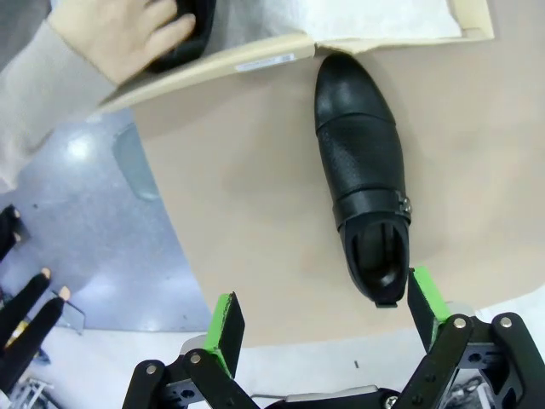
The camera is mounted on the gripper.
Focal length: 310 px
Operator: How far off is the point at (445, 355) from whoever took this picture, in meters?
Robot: Roughly 0.075 meters from the viewpoint.
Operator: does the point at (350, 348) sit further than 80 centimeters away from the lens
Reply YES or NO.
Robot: YES
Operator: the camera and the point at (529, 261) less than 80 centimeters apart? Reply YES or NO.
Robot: YES
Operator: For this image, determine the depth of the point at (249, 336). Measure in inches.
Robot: Depth: 19.3 inches.
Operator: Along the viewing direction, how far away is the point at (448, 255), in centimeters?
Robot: 39.0 centimeters.
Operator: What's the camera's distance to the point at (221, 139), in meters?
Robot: The point at (221, 139) sits about 0.356 meters away.
